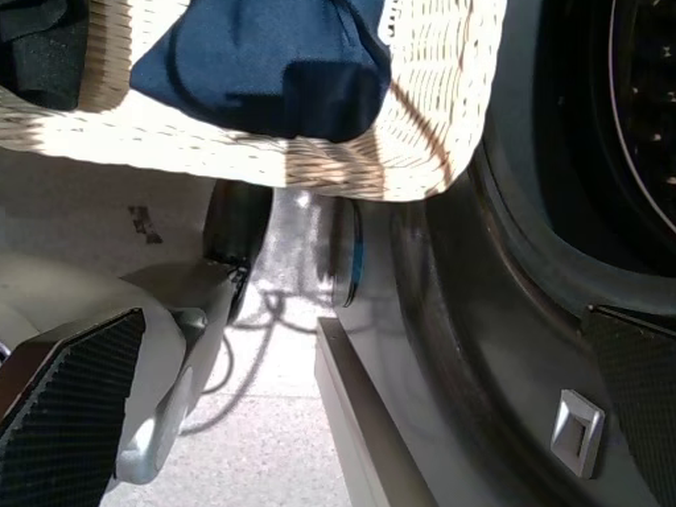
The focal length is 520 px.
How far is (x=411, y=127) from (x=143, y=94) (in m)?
0.13

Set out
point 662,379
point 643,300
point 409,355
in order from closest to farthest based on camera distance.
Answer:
point 662,379
point 643,300
point 409,355

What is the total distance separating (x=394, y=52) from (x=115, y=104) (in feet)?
0.46

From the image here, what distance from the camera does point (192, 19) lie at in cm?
23.1

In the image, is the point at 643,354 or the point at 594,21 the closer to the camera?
the point at 643,354

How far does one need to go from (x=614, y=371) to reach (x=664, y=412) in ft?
0.05

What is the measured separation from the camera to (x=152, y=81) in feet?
0.78

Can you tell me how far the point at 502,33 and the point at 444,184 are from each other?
83 mm

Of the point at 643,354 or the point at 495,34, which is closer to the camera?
the point at 643,354

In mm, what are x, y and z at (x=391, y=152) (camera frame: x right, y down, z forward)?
(26, -49, 255)

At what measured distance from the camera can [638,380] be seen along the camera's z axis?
0.09 m

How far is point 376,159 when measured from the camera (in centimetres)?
25.2

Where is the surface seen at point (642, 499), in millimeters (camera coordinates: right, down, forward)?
(82, 67, 138)

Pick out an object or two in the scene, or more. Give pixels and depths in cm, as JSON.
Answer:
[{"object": "navy garment", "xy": [271, 38], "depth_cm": 23.3}]

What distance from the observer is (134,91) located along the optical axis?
0.785 ft

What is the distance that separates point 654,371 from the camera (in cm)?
8.8

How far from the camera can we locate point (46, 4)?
19.0cm

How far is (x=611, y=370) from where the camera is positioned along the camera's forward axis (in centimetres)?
10.1
